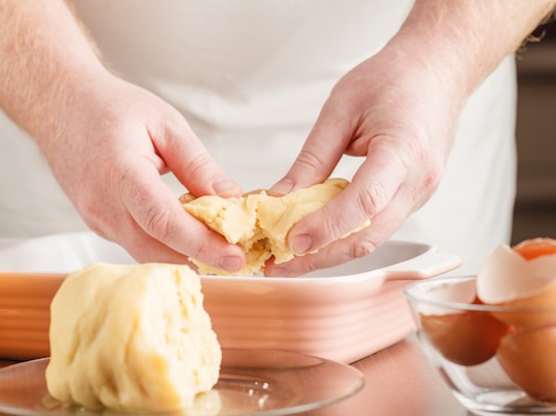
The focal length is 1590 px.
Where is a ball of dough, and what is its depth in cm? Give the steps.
Location: (130, 338)
Edges: (50, 334), (217, 343)
Size in the image = sqrt((217 - 50)^2 + (343 - 334)^2) = 167 px
Actual size: about 8.2 cm
Depth = focal length * actual size / size in the image = 1590 * 8.2 / 167 = 78.1 cm
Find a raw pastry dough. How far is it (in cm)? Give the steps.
Location: (259, 222)
Edges: (192, 261), (348, 183)
Size in the image = sqrt((348 - 192)^2 + (261 - 183)^2) = 174 px
Actual size: about 10.5 cm
Depth = focal length * actual size / size in the image = 1590 * 10.5 / 174 = 95.9 cm
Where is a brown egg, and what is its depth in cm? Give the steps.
Location: (465, 335)
Edges: (422, 329), (499, 340)
Size in the image = sqrt((499 - 422)^2 + (340 - 329)^2) = 78 px
Actual size: about 3.8 cm
Depth = focal length * actual size / size in the image = 1590 * 3.8 / 78 = 77.5 cm
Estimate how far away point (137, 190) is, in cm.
94.9
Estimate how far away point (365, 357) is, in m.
0.94
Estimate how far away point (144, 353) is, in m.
0.77
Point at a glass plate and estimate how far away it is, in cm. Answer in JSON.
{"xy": [211, 412], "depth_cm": 77.2}
